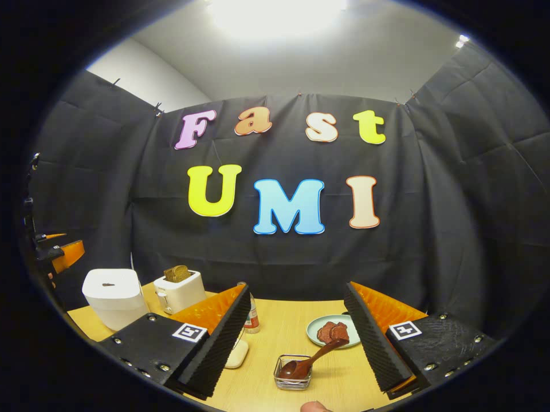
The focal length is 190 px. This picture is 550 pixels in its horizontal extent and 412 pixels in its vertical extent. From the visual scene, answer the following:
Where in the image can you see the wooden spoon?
(311, 359)

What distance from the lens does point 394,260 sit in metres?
0.795

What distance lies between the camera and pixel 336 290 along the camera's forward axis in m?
0.831

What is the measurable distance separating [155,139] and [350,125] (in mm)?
1504

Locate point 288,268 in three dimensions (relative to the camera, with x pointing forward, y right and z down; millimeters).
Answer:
(901, 64, 362)

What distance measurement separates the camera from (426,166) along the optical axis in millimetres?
761

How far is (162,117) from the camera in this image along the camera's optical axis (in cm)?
128.4

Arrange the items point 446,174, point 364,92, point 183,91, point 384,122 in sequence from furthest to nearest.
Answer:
1. point 183,91
2. point 364,92
3. point 384,122
4. point 446,174

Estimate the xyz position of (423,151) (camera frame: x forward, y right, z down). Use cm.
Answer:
(79.6, 87.8, -38.7)

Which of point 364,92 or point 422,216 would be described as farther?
point 364,92

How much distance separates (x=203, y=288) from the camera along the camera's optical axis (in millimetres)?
716

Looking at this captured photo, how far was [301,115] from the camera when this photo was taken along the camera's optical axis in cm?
103.4

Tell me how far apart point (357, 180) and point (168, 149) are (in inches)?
51.70

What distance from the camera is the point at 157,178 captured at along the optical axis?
43.64 inches

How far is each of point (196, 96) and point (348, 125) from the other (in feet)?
11.061

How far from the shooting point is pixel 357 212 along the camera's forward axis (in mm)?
885

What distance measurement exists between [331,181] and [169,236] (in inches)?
40.85
